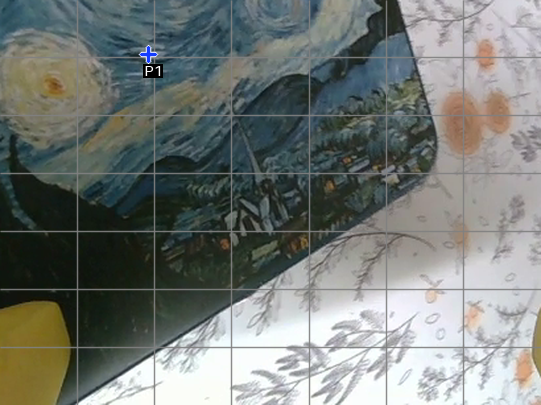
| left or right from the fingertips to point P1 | left |
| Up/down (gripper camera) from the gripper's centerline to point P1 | up |
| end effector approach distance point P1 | 0.041m |
